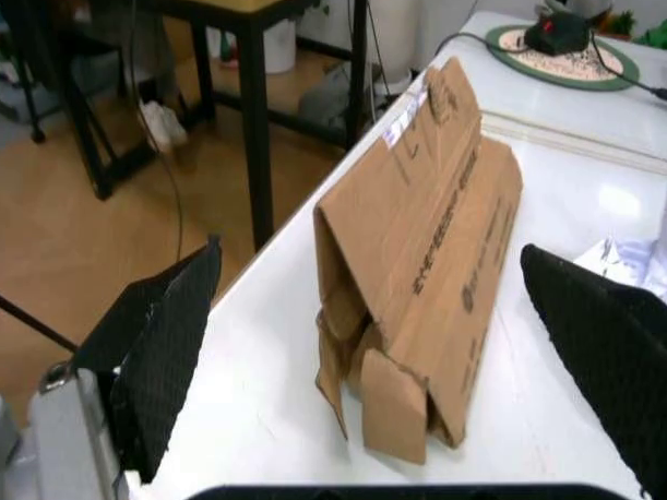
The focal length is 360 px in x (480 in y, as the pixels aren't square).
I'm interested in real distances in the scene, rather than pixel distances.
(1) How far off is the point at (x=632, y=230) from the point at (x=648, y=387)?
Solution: about 276 mm
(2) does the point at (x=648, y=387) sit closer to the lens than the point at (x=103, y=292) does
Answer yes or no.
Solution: yes
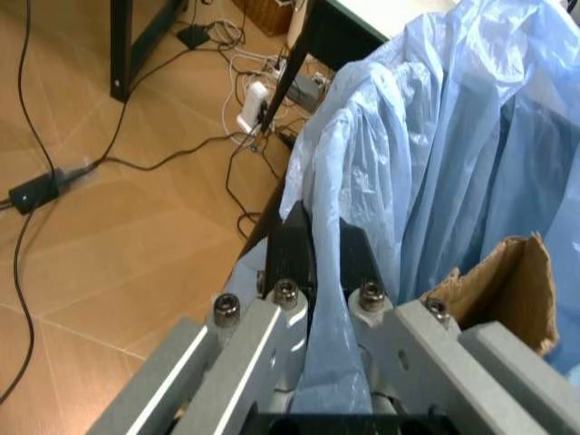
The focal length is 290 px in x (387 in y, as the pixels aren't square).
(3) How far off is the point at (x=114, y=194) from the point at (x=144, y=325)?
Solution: about 346 mm
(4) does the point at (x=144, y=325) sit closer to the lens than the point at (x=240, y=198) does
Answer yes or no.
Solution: yes
